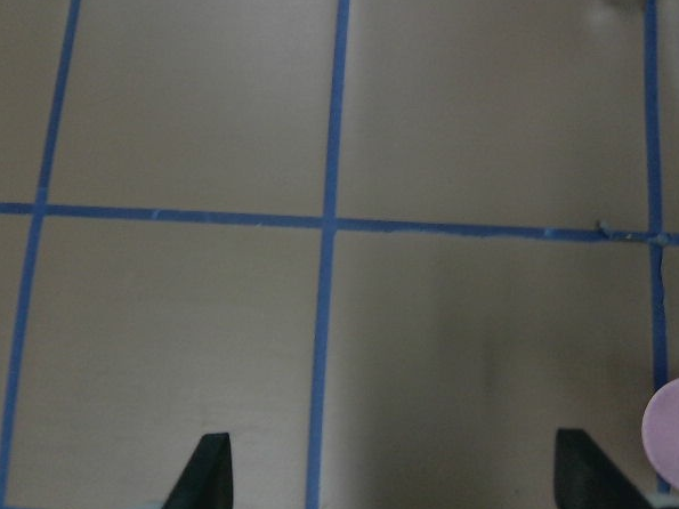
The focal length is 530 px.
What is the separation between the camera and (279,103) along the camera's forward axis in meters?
0.443

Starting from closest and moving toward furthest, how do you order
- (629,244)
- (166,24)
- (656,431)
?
(656,431) < (629,244) < (166,24)

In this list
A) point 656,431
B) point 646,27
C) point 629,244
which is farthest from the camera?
point 646,27

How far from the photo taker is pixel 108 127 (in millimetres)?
454

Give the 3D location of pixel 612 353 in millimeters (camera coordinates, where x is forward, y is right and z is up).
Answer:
(382, 198, -72)

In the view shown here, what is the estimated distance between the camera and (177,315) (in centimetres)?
41.8

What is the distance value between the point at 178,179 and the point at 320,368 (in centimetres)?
19.3

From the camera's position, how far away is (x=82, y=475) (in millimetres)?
404

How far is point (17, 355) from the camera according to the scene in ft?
1.395

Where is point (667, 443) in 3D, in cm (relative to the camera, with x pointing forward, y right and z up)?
(36.4, 22.8, -13.2)

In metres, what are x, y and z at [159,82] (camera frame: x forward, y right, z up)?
(0.457, -0.155, 0.148)

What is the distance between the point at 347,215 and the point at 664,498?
0.302 m

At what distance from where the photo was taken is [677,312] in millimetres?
382

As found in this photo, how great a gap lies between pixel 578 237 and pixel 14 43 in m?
0.512

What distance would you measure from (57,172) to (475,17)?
37.5 centimetres

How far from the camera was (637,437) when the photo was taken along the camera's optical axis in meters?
0.370

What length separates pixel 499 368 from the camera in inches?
15.26

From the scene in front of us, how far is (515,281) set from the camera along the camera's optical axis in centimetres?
39.8

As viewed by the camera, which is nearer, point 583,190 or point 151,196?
point 583,190

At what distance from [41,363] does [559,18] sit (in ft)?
1.650

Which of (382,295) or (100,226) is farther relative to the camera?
(100,226)

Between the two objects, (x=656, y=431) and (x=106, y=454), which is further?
(x=106, y=454)

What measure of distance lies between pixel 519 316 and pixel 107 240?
33.1 centimetres
